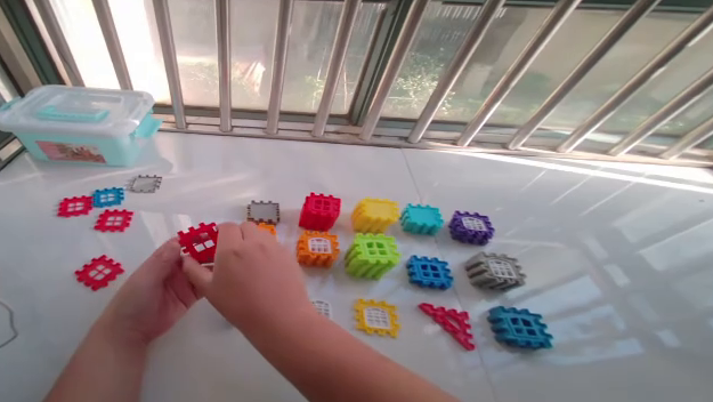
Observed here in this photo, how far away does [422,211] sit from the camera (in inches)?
24.14

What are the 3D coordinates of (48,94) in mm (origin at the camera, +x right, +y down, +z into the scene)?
(-568, -261, 510)

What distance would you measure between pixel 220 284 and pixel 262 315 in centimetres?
5.4

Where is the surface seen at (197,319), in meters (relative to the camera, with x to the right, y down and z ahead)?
(-0.186, 0.186, 0.407)

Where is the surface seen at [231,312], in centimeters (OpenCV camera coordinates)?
(-11.0, 13.1, 31.3)

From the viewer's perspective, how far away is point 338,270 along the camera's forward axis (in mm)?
536

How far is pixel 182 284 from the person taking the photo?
16.06 inches

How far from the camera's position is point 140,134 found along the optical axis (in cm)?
54.4

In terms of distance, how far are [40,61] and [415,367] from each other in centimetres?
92.7

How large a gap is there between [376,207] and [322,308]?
0.657ft

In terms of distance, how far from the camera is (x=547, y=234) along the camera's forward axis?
1.272 meters

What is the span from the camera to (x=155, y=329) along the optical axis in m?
0.371

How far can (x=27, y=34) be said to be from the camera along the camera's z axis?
0.484 m

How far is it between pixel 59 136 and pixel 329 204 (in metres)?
0.482

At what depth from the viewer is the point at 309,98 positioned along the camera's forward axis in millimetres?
3651

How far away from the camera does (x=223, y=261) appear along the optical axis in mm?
324
